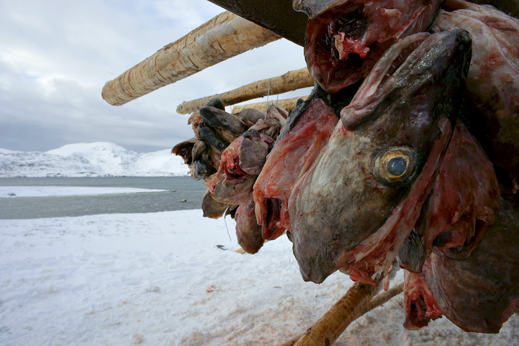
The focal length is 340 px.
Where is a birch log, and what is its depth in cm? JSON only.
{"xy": [188, 56], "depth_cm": 88.3}
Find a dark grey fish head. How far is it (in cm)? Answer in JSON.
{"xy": [376, 150], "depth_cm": 30.9}
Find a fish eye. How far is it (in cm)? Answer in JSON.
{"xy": [394, 165], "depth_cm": 29.9}
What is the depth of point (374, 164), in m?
0.31
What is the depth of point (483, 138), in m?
0.36
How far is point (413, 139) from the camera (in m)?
0.30
